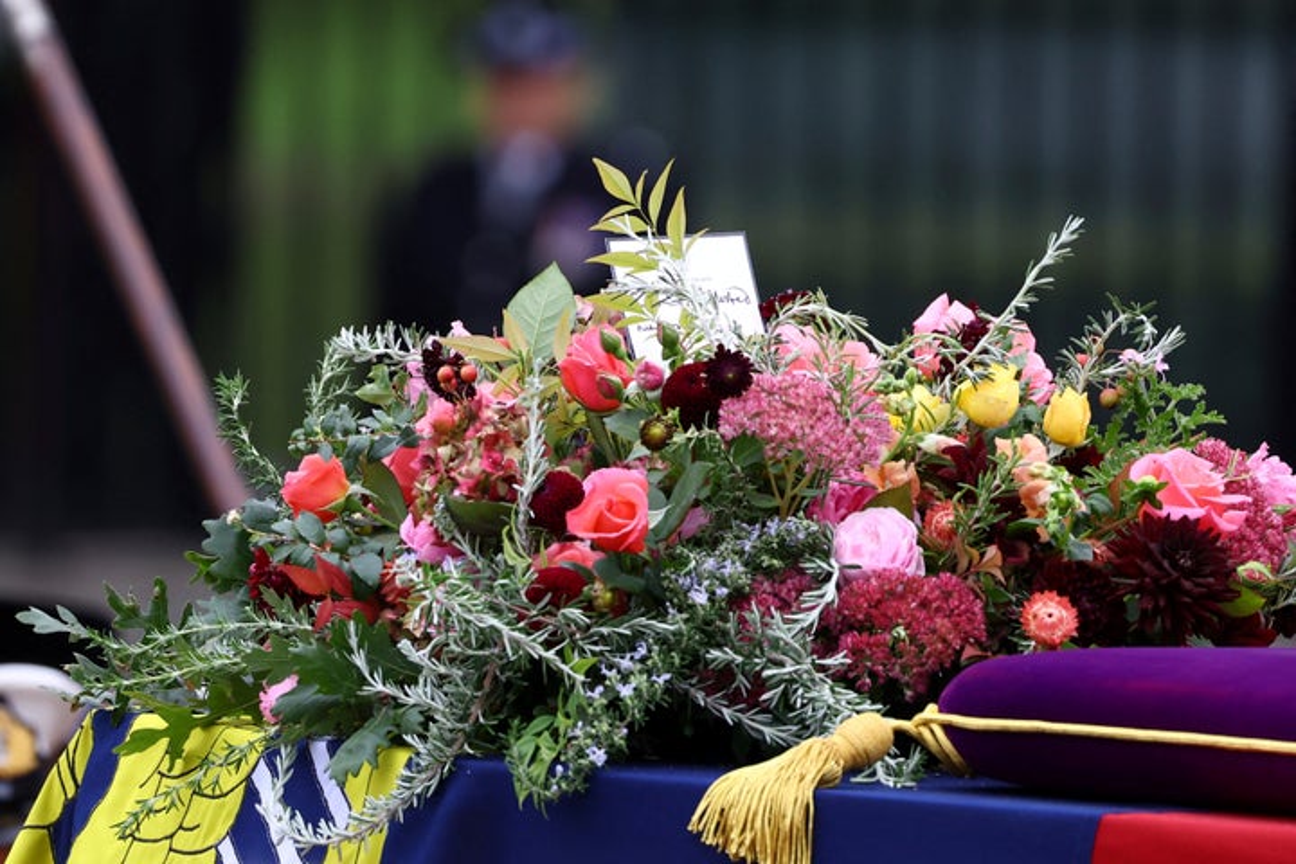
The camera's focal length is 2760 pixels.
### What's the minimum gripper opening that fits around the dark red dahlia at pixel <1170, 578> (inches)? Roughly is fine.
4 inches

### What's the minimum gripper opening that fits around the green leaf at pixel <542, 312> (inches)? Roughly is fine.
2 inches

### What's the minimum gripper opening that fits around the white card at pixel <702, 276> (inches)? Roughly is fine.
4 inches

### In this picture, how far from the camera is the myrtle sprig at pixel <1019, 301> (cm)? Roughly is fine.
204 centimetres

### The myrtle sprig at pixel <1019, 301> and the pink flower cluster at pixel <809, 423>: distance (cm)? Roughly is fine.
26 centimetres

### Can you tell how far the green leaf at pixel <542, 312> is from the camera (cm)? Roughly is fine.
200 centimetres

